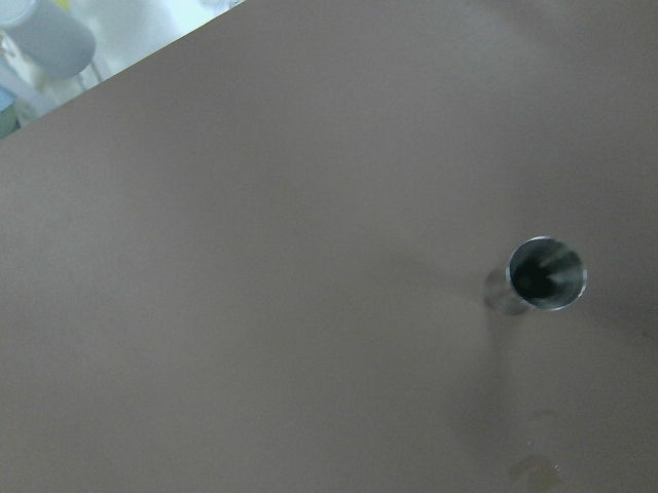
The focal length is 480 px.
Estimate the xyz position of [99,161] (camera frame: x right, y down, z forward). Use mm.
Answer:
(-240, -91, 498)

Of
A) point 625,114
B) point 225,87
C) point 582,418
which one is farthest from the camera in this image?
point 225,87

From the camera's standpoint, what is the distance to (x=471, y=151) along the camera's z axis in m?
0.44

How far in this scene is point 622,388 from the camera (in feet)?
1.26

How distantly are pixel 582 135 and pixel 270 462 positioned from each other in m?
0.40

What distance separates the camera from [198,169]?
18.87 inches

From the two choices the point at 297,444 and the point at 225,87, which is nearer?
the point at 297,444

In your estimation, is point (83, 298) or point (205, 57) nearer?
point (83, 298)

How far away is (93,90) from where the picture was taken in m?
0.52

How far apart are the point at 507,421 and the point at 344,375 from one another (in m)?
0.14

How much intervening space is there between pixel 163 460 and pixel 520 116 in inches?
17.76

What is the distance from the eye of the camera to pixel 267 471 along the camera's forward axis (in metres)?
0.41

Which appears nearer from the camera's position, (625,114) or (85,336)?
(625,114)

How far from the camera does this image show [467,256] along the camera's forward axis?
424mm

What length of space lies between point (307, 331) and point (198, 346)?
0.10 meters

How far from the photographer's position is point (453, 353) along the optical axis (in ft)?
1.34

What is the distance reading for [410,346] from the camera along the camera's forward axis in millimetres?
416

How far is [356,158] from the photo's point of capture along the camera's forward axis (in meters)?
0.46

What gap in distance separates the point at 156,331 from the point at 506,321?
0.32m

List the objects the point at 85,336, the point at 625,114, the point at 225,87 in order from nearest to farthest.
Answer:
the point at 625,114 < the point at 85,336 < the point at 225,87

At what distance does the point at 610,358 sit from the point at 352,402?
0.22 metres

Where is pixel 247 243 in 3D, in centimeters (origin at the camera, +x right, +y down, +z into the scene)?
(-7.9, -0.5, 45.7)

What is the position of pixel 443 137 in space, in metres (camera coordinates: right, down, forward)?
(0.107, -0.105, 0.449)
